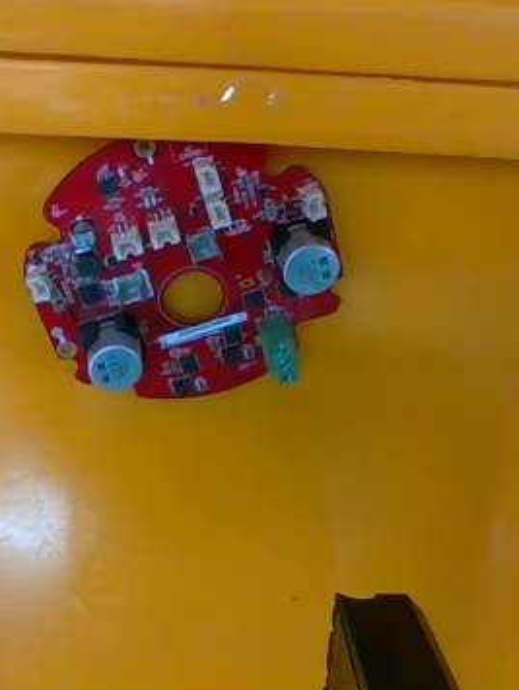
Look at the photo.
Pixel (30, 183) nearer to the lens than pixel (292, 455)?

yes

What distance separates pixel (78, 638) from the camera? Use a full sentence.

The range from the camera to pixel (78, 638) is 293 mm.

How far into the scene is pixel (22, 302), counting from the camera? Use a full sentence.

Along the camera's viewing axis, pixel (22, 302) is 231 mm out.

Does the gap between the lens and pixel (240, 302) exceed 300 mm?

no

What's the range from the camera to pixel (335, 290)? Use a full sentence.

The distance between the camera and pixel (335, 290) comes out to 246 mm.

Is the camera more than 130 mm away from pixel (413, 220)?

yes

